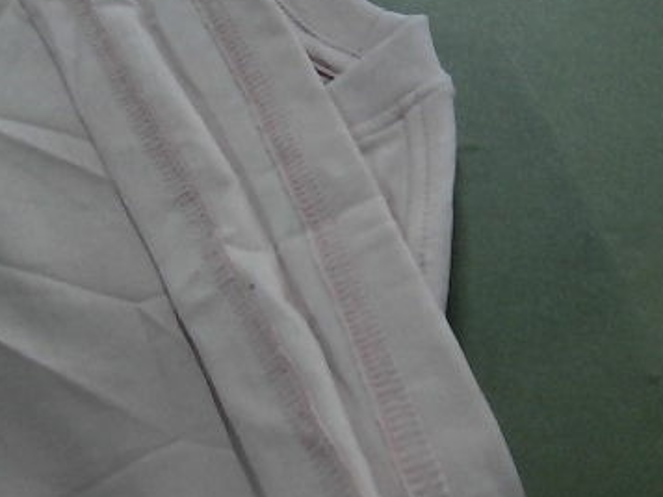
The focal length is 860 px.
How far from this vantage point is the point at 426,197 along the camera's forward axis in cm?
22.4

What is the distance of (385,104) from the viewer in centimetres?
23.5

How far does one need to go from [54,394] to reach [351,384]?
8.3 centimetres

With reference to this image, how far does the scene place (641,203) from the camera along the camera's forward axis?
215 mm

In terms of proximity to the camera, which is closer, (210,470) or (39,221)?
(210,470)

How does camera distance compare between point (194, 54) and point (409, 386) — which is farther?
point (194, 54)

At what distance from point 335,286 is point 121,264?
2.47 inches

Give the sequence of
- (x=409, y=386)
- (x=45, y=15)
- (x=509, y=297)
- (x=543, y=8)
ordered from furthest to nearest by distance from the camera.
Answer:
(x=45, y=15) → (x=543, y=8) → (x=509, y=297) → (x=409, y=386)

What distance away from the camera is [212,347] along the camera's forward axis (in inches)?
8.12

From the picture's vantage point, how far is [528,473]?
20.0cm

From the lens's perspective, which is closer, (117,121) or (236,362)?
(236,362)

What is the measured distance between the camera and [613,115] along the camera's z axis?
0.733 feet

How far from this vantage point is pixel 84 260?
23.3 centimetres

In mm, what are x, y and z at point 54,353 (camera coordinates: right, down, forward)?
(-74, 28, 225)

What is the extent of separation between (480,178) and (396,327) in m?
0.049

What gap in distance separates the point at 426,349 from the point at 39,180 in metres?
0.124

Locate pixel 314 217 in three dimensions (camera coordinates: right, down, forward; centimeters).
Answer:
(-0.4, -0.8, 21.8)

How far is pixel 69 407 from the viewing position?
220mm

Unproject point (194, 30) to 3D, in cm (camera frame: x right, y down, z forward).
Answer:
(-3.9, -6.2, 24.6)

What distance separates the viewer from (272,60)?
0.238 m

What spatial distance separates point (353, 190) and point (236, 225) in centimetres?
3.1

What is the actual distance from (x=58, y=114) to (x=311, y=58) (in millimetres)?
76

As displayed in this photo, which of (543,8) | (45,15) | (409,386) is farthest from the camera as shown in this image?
(45,15)
